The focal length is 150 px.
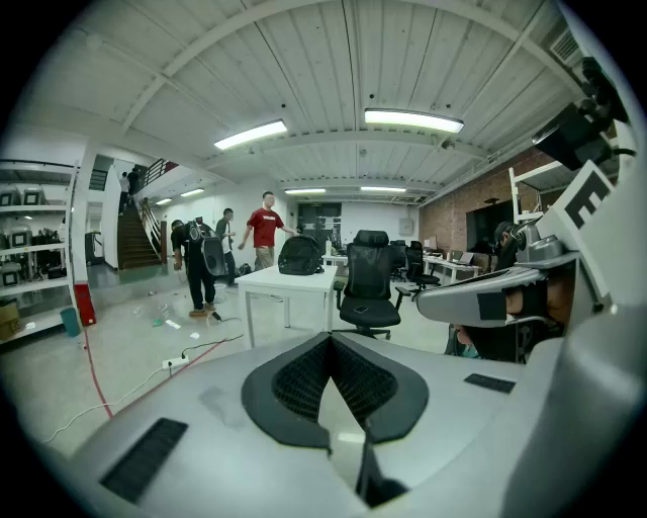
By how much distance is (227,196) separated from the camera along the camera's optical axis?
13.281 feet

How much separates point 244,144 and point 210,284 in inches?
104.97

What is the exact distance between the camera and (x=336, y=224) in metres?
5.39

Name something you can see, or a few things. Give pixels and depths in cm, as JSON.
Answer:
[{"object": "bag", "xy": [300, 256], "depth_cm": 111.8}, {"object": "distant table", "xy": [294, 282], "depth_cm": 88.6}]

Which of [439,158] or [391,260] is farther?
[439,158]

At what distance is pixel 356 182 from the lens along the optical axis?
4078mm

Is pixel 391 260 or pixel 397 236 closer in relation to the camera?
pixel 391 260

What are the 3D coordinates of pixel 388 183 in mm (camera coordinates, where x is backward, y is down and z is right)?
(-3888, -2126, 1746)

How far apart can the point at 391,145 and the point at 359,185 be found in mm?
1774

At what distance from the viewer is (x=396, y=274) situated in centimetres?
478.7

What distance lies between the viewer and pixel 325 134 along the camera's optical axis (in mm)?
2158

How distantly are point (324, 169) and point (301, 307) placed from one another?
11.023 feet

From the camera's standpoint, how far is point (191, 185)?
3.86 meters

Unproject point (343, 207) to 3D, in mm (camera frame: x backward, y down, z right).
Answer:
(-5305, -1830, 591)

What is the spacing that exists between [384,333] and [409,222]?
182.31 inches

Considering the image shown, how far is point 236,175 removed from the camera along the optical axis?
3734mm

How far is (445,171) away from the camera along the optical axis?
2.85 m
